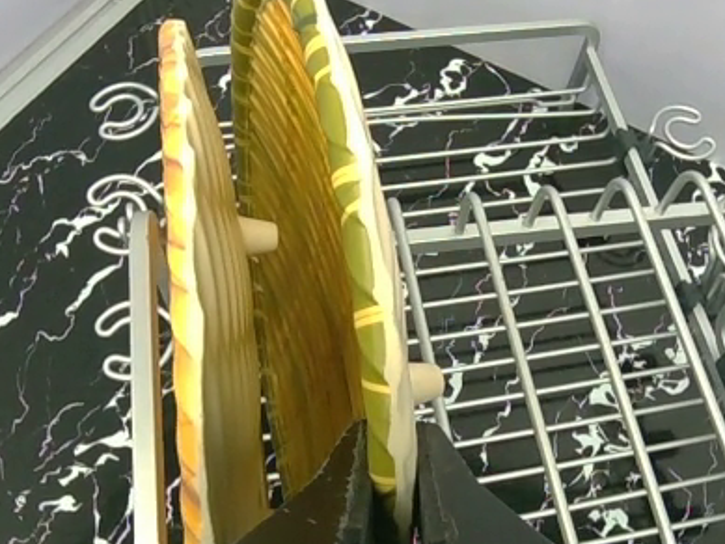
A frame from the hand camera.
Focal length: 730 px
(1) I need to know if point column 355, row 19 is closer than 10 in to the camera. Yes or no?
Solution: no
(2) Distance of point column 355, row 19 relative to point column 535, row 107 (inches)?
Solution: 7 in
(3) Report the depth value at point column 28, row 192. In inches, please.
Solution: 22 in
